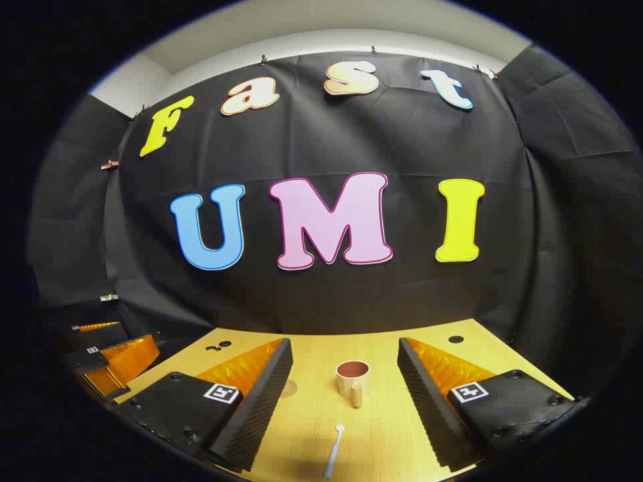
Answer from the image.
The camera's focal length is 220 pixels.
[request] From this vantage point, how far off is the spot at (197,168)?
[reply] About 25.2 inches
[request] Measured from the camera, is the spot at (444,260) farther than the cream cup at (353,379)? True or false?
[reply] True
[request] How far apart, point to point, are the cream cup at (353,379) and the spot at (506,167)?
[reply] About 35.3 inches
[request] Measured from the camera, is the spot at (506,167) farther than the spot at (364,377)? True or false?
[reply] True
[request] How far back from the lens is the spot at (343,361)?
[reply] About 21.2 inches
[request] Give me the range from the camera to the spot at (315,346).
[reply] About 25.7 inches
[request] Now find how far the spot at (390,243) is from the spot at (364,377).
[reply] About 17.1 inches
